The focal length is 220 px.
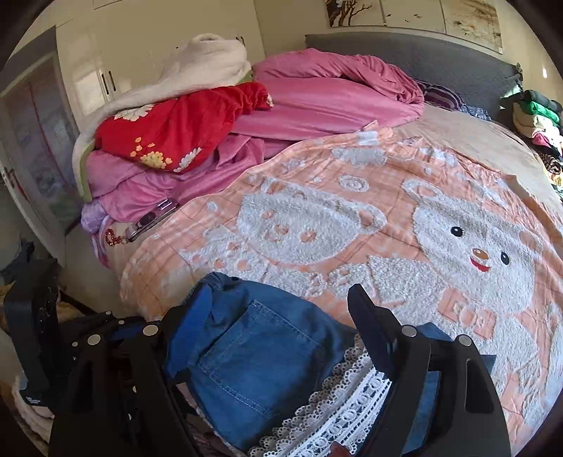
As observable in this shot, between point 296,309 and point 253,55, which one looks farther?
point 253,55

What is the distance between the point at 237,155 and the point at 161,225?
0.255 metres

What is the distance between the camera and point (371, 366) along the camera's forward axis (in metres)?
0.154

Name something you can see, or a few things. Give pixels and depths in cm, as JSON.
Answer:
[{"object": "red flowered cloth", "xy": [175, 127], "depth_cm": 45.5}, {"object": "phone", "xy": [151, 218], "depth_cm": 46.5}, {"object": "pants", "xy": [260, 355], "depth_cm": 19.4}]

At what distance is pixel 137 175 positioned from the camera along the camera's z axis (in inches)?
18.95

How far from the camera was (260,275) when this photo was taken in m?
0.299

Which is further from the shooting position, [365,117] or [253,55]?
[253,55]

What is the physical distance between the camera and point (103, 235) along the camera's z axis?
0.494 m

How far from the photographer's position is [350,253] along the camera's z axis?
11.61 inches

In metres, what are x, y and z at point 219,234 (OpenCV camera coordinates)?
(-0.106, 0.007, 0.373)

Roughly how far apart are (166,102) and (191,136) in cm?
17.3

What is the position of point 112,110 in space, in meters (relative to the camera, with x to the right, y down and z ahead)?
(-0.483, -0.350, 0.409)

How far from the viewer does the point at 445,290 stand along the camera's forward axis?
21.5 centimetres

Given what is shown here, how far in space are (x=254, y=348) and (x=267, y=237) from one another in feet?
0.625

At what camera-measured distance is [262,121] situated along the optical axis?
53.1cm

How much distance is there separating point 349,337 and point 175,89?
2.263 feet

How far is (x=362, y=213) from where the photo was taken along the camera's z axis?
0.332 metres

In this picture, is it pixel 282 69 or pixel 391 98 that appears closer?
pixel 282 69
